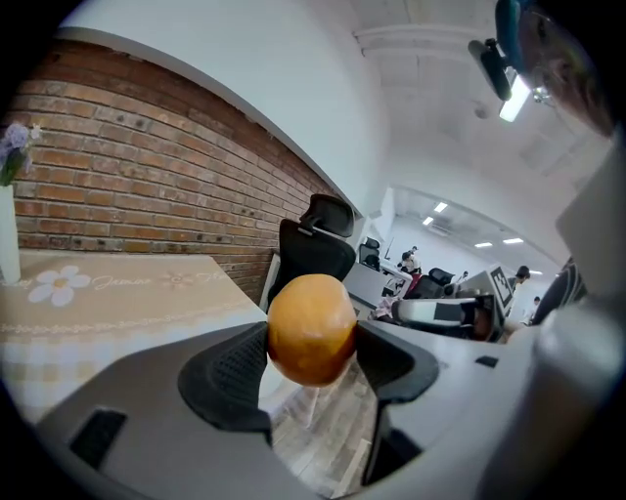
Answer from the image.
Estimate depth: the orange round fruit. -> 7.8 cm
